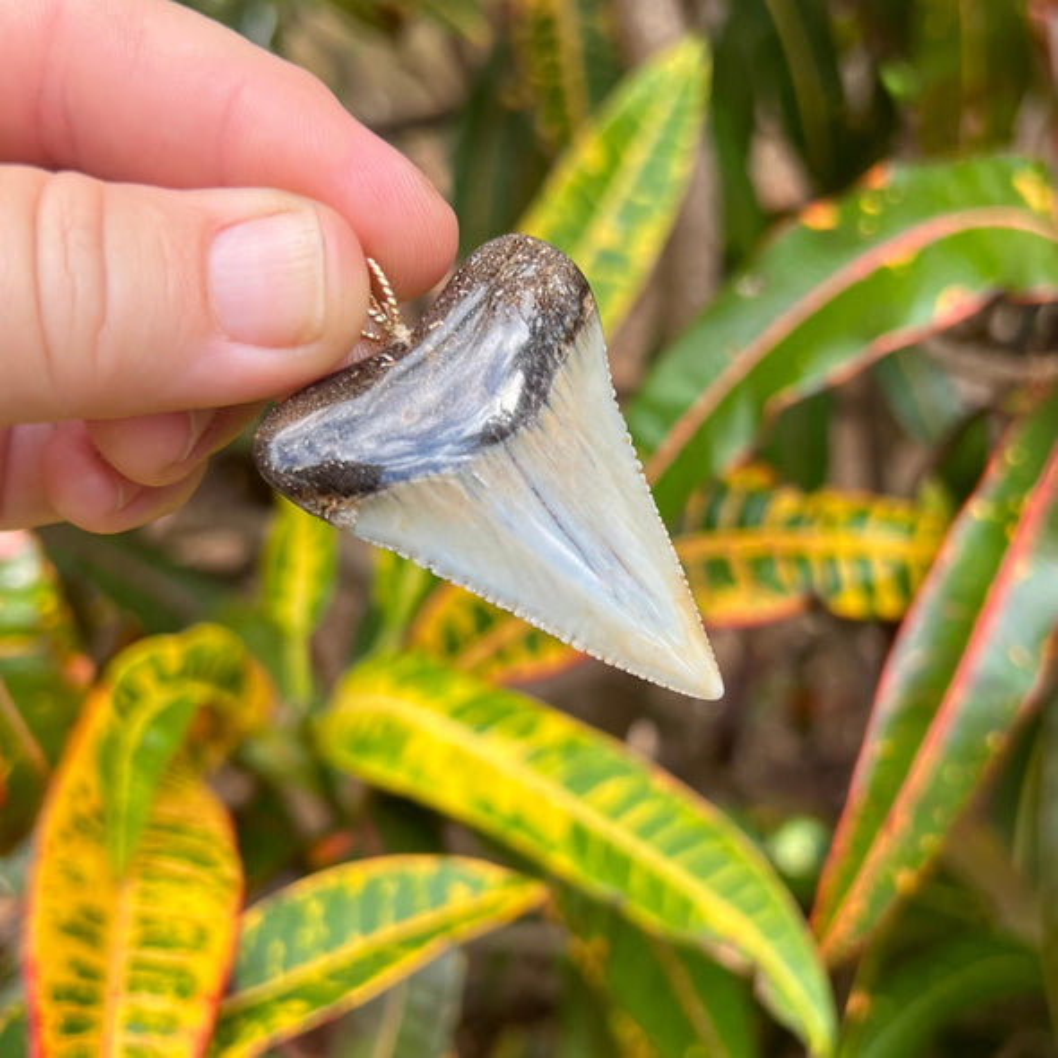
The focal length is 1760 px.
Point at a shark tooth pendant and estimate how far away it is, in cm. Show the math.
Location: (502, 465)
Opposite edges: (377, 318), (721, 684)
Apparent span = sqrt((721 - 377)^2 + (684 - 318)^2) = 502 px
Real span ≈ 4.5 cm
Depth = focal length * real span / apparent span = 1760 * 4.5 / 502 = 15.8 cm
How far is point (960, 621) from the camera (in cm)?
22.6
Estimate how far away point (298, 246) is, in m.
0.159
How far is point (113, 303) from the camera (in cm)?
15.3
